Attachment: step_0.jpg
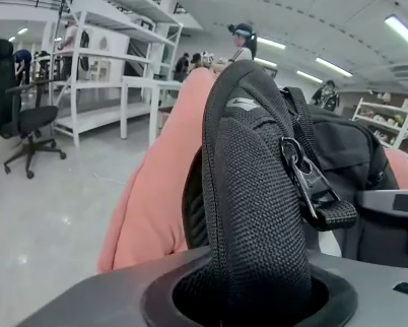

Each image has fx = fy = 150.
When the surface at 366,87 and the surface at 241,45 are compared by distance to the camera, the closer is the surface at 241,45.
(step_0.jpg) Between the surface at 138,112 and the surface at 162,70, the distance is 1.24 m.
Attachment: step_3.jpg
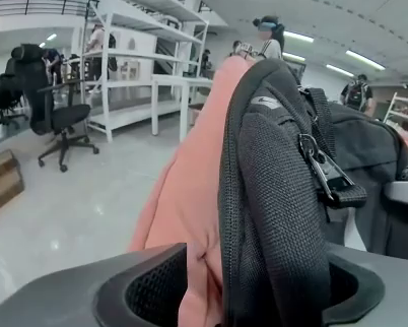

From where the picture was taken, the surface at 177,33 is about 2.03 m away.
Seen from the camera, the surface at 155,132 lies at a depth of 2.05 m.
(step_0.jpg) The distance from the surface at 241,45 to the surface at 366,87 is 5.24 m.
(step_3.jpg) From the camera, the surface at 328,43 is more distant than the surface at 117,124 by 1.05 m.
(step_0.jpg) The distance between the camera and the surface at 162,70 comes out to 3.02 m.
